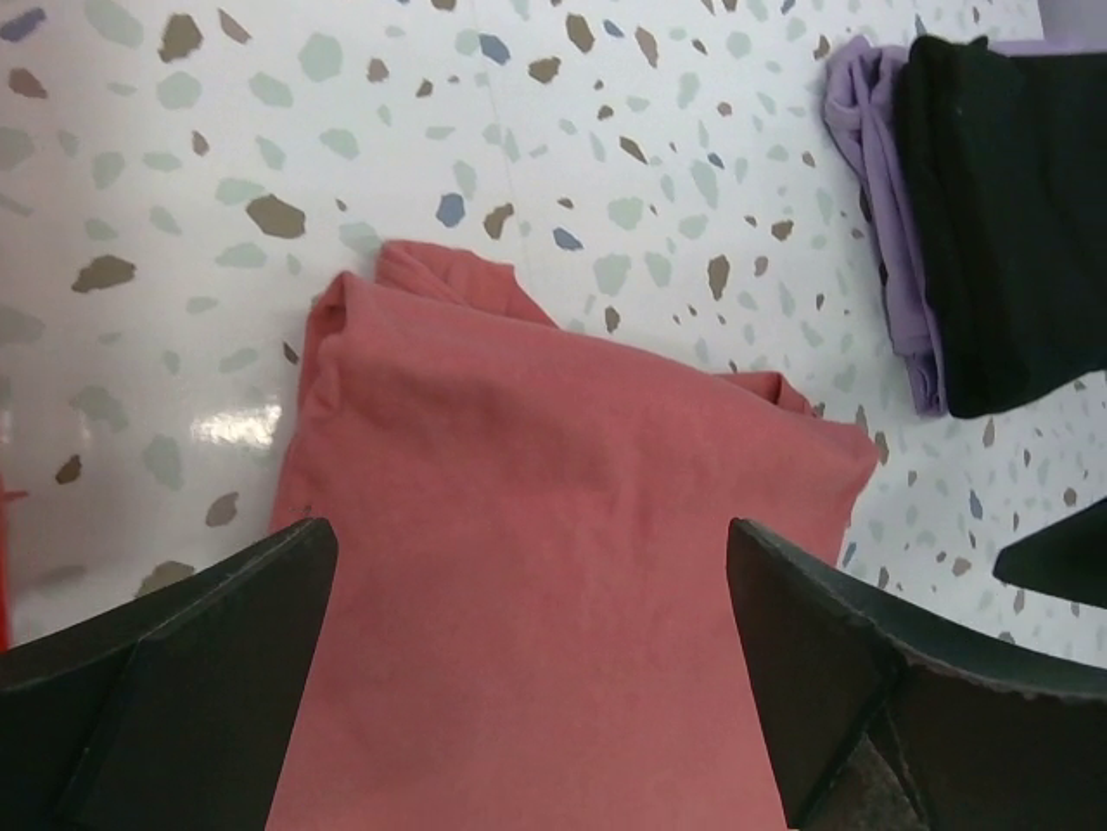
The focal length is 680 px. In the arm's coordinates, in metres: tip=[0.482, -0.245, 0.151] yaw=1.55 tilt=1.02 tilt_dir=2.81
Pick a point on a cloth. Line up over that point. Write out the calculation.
Cloth: at (1000, 137)
Going straight down, the gripper lands at: (413, 516)
Offset right in the picture ≈ 0.326 m
Offset up in the picture ≈ 0.213 m
Picture right, in the arm's axes = (cos(yaw), sin(yaw)) = (cos(1.55), sin(1.55)) = (0.021, 1.000)
Picture up, in the arm's axes = (-sin(yaw), cos(yaw)) = (-1.000, 0.021)
Move = offset right × picture right + offset up × picture up = 0.326 × (0.021, 1.000) + 0.213 × (-1.000, 0.021) = (-0.206, 0.330) m
Target = tip + move = (0.482, -0.245) + (-0.206, 0.330) = (0.276, 0.085) m
Length of the move = √((-0.206)² + 0.330²) = 0.389 m
Lined up before moving (within 0.02 m)? 0.389 ≥ 0.02, so no
